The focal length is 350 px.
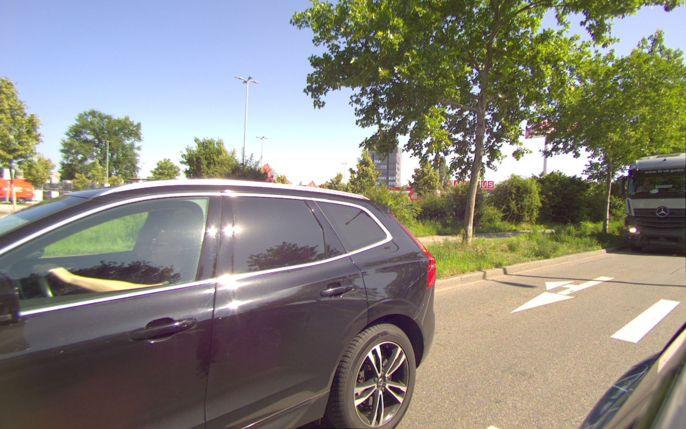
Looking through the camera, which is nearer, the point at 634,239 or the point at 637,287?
the point at 637,287

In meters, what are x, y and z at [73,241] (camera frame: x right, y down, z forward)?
(-1.06, 0.12, 1.41)

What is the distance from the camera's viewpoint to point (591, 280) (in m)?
7.77

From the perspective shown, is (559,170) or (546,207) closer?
(546,207)

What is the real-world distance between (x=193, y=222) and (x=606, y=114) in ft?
84.2

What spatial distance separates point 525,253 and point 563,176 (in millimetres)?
28909

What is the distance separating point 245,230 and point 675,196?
56.6 ft

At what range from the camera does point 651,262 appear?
35.9 feet

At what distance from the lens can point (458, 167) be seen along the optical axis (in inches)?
540

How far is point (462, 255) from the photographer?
29.8 feet

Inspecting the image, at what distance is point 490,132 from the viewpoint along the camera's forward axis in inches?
505

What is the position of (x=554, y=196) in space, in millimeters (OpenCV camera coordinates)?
(21088, -1343, 34591)

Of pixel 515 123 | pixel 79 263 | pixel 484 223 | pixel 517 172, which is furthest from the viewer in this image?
pixel 517 172

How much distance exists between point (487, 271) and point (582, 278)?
207 cm

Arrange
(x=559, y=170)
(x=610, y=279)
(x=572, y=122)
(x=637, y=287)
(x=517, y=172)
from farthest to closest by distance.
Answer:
1. (x=559, y=170)
2. (x=517, y=172)
3. (x=572, y=122)
4. (x=610, y=279)
5. (x=637, y=287)

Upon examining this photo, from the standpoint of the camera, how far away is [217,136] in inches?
1343

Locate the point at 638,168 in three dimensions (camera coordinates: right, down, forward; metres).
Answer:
(12.11, -1.62, 14.33)

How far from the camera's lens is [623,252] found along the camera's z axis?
13.6 m

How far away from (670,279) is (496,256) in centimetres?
365

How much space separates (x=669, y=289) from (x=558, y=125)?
15.3 metres

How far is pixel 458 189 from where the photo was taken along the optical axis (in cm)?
2509

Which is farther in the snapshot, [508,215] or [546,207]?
[546,207]

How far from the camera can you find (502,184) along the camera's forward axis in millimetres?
28503
